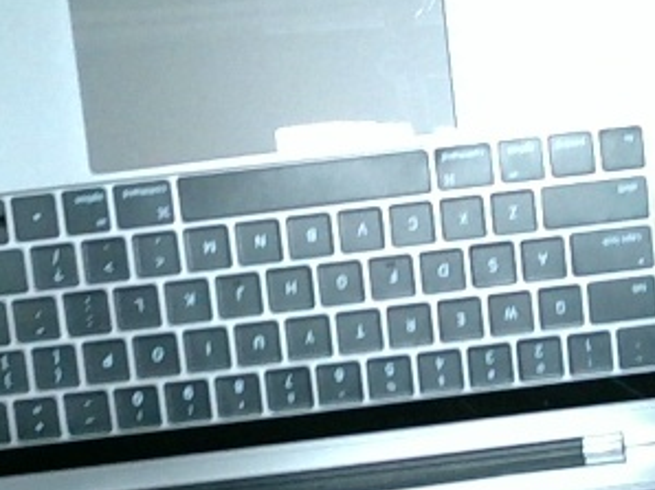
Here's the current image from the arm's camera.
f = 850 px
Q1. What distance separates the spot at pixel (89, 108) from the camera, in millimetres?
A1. About 309 millimetres.

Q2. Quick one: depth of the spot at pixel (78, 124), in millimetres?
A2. Around 308 millimetres.

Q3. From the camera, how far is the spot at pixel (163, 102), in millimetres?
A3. Its depth is about 311 millimetres.

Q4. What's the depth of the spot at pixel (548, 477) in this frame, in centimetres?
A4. Depth: 31.6 centimetres.

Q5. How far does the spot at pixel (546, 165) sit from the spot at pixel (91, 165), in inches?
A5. About 6.5 inches.

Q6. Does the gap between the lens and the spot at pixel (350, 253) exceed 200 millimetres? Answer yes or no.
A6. Yes

